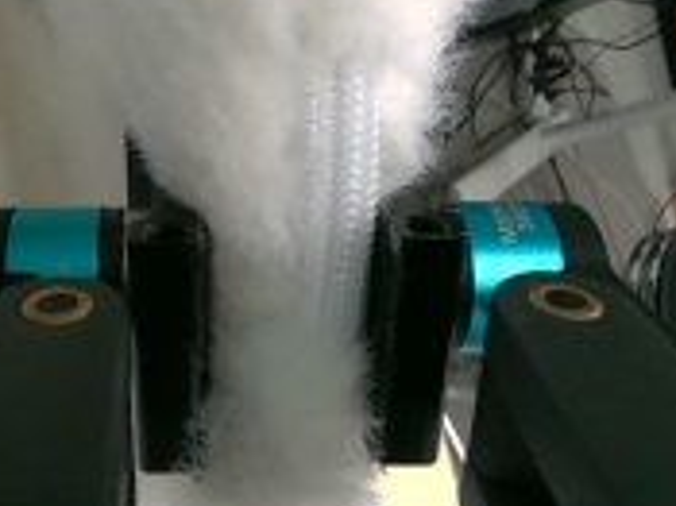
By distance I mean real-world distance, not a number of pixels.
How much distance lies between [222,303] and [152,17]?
0.109 feet

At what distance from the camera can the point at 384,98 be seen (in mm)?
94

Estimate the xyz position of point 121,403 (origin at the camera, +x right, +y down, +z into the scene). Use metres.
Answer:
(-0.017, 0.012, 0.063)

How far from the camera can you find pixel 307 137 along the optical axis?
0.301 ft

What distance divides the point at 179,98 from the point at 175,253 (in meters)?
0.018

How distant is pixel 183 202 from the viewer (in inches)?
3.71

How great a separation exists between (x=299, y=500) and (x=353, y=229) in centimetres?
3.2

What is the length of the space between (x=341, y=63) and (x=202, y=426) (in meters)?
0.044

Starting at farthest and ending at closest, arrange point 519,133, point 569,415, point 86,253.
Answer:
point 519,133, point 86,253, point 569,415

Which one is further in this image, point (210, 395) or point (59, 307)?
point (210, 395)

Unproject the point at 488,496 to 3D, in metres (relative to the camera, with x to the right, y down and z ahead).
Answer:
(0.013, 0.023, 0.082)

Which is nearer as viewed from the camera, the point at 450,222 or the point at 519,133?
the point at 450,222

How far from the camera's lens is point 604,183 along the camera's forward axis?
205.5 cm

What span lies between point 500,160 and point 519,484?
1539 millimetres

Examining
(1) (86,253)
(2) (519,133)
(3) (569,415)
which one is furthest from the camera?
(2) (519,133)

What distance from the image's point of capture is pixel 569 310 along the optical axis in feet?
0.265

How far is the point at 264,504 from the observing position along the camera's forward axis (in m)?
0.099

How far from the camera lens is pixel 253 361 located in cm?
9.6

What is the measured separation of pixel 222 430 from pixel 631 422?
48 millimetres

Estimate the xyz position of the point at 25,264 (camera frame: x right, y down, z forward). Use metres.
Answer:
(-0.034, 0.001, 0.086)

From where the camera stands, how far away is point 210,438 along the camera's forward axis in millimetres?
97

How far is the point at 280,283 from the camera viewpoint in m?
0.095

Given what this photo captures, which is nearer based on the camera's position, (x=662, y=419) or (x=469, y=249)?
(x=662, y=419)
